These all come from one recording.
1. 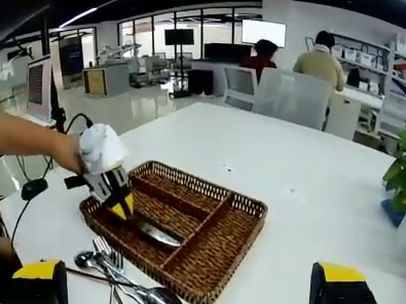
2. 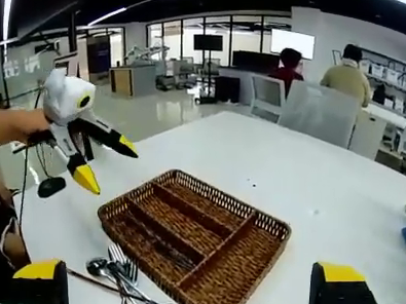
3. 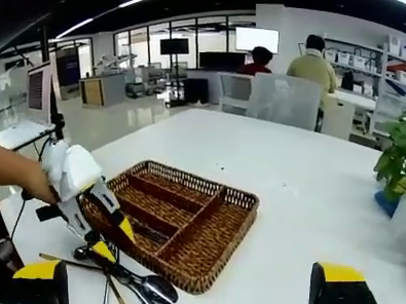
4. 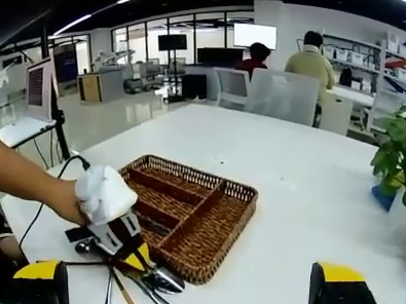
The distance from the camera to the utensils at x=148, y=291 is 0.30m.
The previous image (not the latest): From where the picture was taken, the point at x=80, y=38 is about 5.34m away.
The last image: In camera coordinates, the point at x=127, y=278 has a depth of 0.32m.
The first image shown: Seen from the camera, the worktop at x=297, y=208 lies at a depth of 0.51m.
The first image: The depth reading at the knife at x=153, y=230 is 0.40m.
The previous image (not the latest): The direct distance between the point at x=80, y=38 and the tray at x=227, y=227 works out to 7.29m.
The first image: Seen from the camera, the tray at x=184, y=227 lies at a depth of 0.44m.
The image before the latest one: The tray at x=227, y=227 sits 0.45m from the camera.
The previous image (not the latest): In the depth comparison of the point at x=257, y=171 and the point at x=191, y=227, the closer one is the point at x=191, y=227.
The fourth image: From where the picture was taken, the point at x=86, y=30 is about 5.41m away.
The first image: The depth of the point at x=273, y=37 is 2.65m.
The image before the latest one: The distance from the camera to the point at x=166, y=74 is 5.56m.
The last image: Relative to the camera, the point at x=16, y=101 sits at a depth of 4.27m.
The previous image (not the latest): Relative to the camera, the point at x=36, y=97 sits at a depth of 0.67m.
